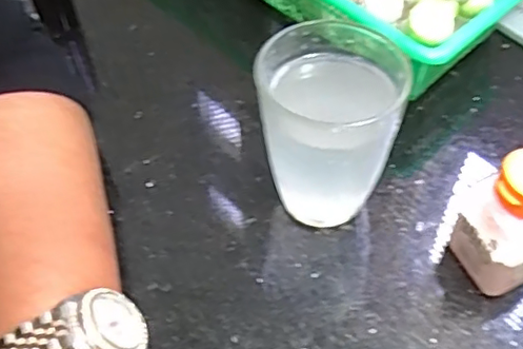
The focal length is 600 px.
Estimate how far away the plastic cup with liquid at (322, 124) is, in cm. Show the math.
Endpoints: (331, 20), (331, 228)
Real size ≈ 10.3 cm
Apparent size = 228 - 20 = 208 px
Distance = focal length × real size / apparent size = 600 × 10.3 / 208 = 29.7 cm
